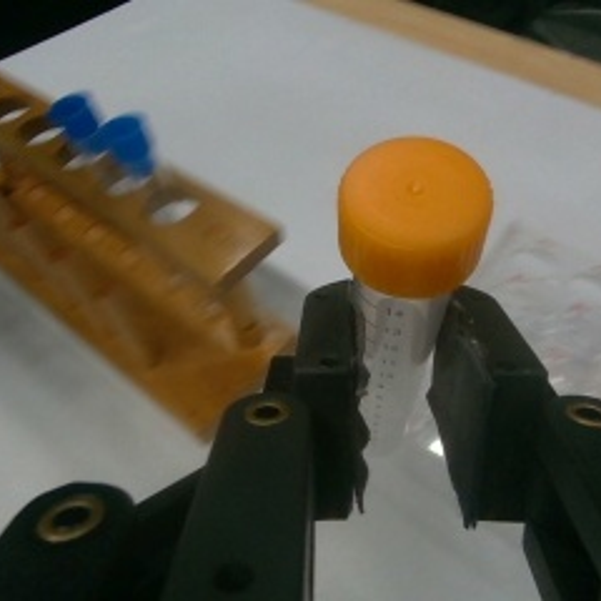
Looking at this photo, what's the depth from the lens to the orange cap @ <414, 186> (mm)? 69
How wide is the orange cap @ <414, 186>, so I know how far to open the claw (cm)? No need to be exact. 2
